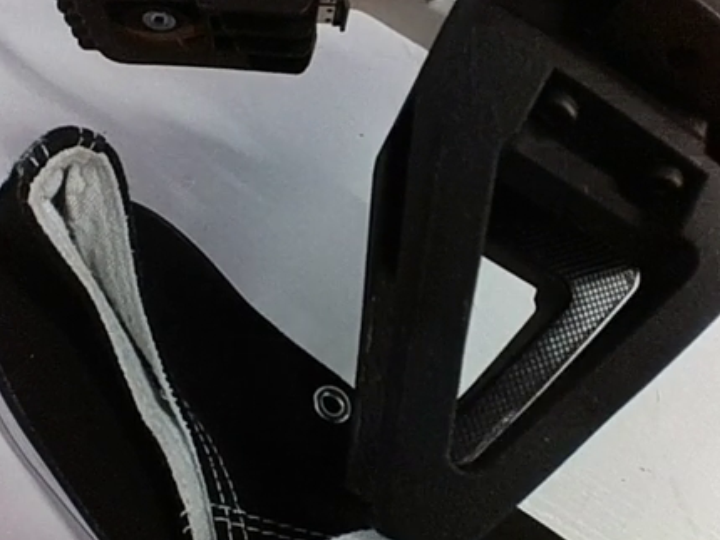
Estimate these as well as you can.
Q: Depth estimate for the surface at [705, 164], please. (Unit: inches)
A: 3.0 inches
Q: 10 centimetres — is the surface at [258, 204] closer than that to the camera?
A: nope
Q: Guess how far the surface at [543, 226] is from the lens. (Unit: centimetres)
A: 10.0 centimetres
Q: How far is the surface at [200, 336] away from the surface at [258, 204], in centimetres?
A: 8.1 centimetres
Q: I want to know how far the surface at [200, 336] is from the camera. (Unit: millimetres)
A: 120 millimetres
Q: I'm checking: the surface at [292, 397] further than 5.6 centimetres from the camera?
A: yep
